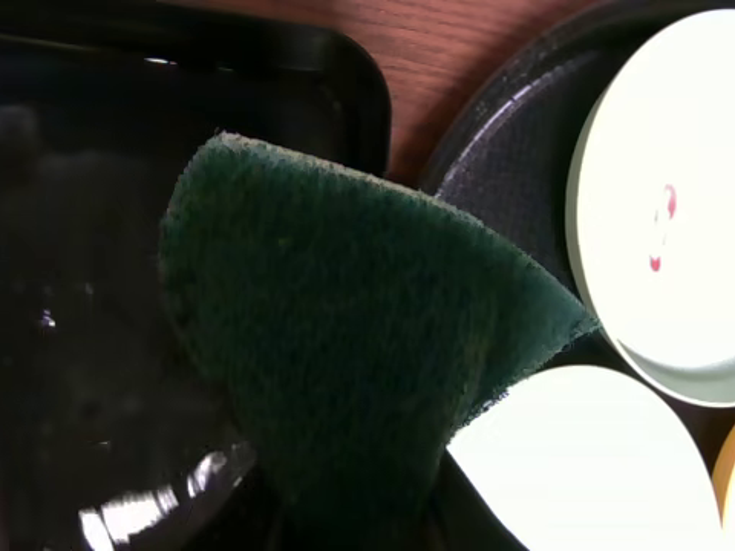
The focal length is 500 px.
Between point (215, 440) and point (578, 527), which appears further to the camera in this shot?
point (578, 527)

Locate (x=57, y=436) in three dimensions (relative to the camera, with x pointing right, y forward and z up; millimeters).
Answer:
(-111, 174, -58)

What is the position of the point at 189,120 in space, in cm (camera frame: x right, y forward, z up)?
(-6.7, 18.3, 5.8)

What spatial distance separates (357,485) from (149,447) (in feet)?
0.45

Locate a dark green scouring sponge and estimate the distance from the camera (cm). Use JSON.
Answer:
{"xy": [339, 337], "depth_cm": 7.6}

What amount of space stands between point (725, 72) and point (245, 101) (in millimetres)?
227

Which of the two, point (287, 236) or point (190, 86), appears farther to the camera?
point (190, 86)

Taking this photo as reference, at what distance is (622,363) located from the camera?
9.63 inches

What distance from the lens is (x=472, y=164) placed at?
0.21 metres

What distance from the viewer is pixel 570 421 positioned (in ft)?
0.78

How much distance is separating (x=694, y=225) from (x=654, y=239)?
0.03m

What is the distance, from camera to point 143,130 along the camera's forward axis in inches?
7.04

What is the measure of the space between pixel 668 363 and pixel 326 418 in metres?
0.23

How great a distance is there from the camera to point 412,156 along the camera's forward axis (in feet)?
0.69

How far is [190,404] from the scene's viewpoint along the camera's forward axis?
18.7cm

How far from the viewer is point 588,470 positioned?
9.62 inches

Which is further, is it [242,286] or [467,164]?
[467,164]

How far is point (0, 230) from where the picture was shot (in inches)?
6.56
